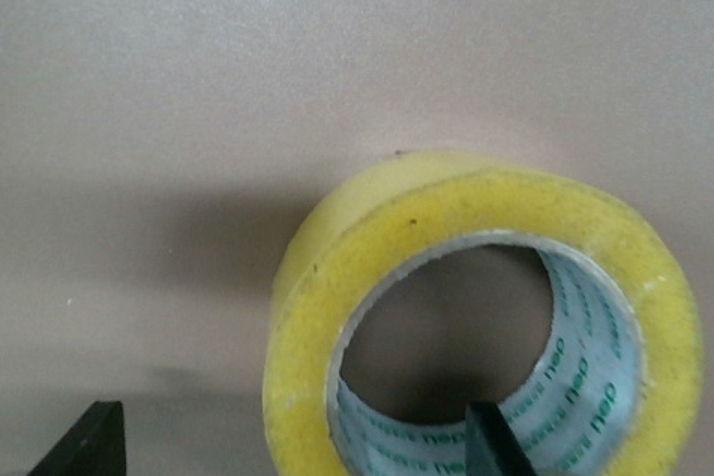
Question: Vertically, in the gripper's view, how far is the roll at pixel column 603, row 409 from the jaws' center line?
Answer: up 5 mm

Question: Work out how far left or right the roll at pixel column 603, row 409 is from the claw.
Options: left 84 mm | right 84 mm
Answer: right 84 mm

